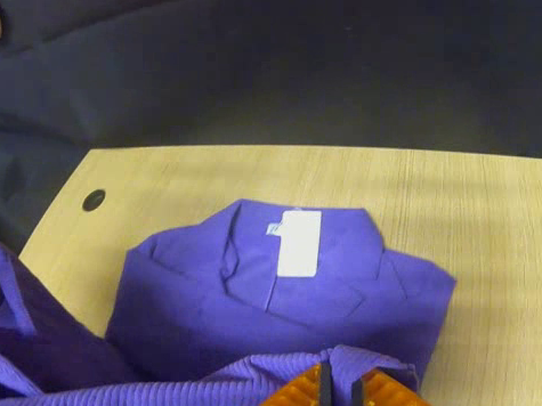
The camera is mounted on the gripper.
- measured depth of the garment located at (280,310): 14.9 inches
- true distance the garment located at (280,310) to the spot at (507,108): 14.5 inches
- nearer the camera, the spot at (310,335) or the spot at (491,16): the spot at (491,16)
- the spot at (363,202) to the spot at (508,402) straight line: 12.7 inches
